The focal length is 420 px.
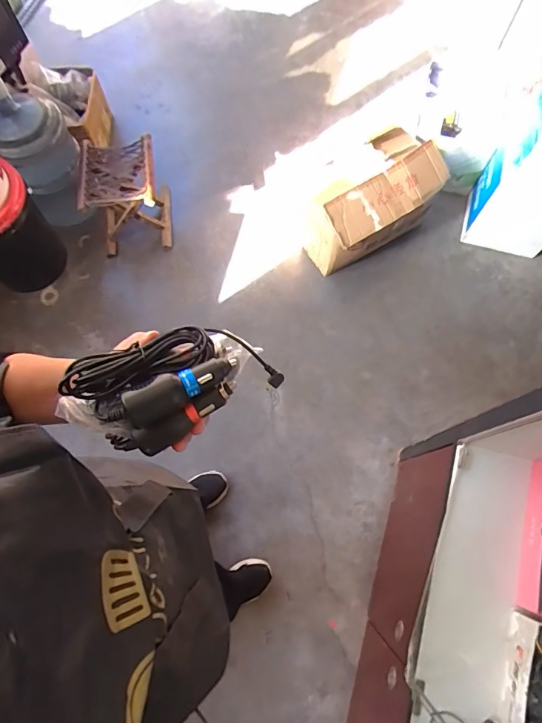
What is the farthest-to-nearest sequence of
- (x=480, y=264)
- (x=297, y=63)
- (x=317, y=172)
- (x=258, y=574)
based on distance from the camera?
(x=297, y=63)
(x=480, y=264)
(x=317, y=172)
(x=258, y=574)

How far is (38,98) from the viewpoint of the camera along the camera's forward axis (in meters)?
1.405

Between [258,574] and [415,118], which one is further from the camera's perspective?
[415,118]

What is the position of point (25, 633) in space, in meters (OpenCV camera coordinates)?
(-0.121, 0.134, 0.208)

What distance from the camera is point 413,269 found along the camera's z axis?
144.9 centimetres

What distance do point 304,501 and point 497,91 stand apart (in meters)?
1.457

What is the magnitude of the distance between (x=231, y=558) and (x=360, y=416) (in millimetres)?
546

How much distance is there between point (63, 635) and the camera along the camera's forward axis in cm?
23.0

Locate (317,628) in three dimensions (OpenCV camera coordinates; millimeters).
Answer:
(123, 710, 1128)

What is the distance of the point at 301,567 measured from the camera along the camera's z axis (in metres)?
1.158

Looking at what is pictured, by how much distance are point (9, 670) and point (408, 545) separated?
3.706 feet

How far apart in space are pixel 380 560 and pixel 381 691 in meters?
0.294

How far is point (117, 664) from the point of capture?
0.267 meters

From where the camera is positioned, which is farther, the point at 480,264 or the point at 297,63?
the point at 297,63

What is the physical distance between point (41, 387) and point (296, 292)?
1159 millimetres

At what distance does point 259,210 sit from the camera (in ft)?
4.952

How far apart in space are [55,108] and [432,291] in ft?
4.609

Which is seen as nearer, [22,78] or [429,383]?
[429,383]

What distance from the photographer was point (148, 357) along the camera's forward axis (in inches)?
12.78

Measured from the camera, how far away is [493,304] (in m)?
1.398

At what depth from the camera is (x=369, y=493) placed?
124.8 centimetres

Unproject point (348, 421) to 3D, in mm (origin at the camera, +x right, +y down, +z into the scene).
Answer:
(234, 183, 1283)

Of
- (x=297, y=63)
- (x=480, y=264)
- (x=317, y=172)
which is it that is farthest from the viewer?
(x=297, y=63)
